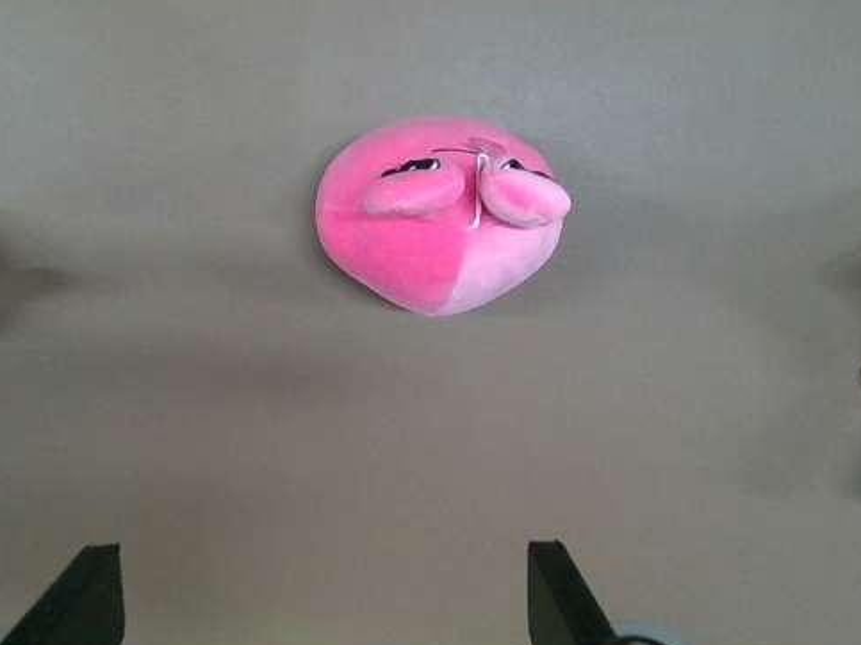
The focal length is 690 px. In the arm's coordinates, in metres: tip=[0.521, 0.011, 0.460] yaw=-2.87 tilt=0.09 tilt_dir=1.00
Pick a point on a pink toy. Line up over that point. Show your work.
Pink toy: pixel (441, 211)
Going straight down, the gripper lands at: (384, 295)
Gap right in the picture ≈ 0.040 m
Gap up in the picture ≈ 0.067 m
Picture right, in the arm's axes = (cos(yaw), sin(yaw)) = (cos(-2.87), sin(-2.87)) = (-0.963, -0.268)
Picture up, in the arm's axes = (-sin(yaw), cos(yaw)) = (0.268, -0.963)
Move = gap right · picture right + gap up · picture up = 0.040 · (-0.963, -0.268) + 0.067 · (0.268, -0.963) = (-0.021, -0.075) m
New position = tip + move = (0.521, 0.011) + (-0.021, -0.075) = (0.500, -0.064) m
Length of the move = √((-0.021)² + (-0.075)²) = 0.078 m
Already lined up (within 0.02 m)? 0.078 ≥ 0.02, so no
